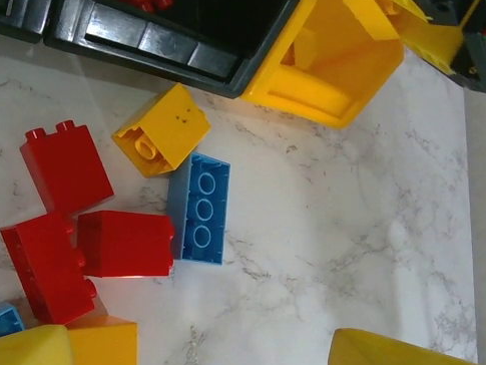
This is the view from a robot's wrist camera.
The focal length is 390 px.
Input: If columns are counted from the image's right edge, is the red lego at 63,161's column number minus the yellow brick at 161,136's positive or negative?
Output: positive
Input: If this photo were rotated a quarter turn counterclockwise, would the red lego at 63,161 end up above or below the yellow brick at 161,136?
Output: below
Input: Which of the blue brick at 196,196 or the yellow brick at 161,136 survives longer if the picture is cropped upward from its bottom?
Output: the yellow brick
